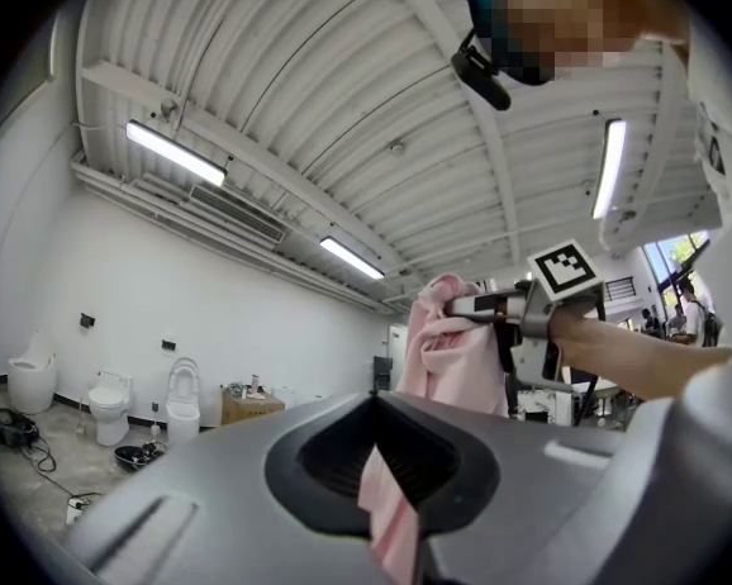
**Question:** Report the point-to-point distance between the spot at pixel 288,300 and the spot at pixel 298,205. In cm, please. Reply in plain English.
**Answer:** They're about 159 cm apart.

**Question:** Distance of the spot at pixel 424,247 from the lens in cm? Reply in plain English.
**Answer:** Its depth is about 275 cm.

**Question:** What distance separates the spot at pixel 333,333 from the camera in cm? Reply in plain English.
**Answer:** Somewhere near 366 cm.

